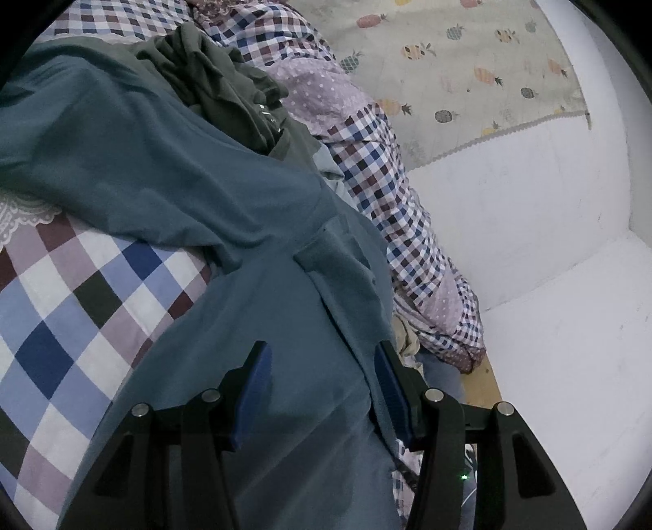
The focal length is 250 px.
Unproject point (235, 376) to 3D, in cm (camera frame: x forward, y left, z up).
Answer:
(8.8, 3.3, -3.6)

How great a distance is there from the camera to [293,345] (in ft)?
0.635

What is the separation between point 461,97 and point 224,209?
4.063 ft

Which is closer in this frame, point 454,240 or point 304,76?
point 304,76

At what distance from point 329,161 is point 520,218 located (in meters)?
1.248

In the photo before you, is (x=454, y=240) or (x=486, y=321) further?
(x=486, y=321)

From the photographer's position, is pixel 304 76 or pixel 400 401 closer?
pixel 400 401

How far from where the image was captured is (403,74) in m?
0.778

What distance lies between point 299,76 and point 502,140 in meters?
1.070

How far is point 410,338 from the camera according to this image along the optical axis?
62.8cm

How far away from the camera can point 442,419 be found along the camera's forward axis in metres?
0.061

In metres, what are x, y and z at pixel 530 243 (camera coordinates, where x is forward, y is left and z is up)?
(1.128, -1.288, 0.240)

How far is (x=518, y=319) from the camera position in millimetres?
1251

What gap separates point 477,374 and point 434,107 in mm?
1383

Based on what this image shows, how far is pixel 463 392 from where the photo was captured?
100.4 cm

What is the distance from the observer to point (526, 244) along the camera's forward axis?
1138 mm

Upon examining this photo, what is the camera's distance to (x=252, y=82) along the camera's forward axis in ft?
0.897
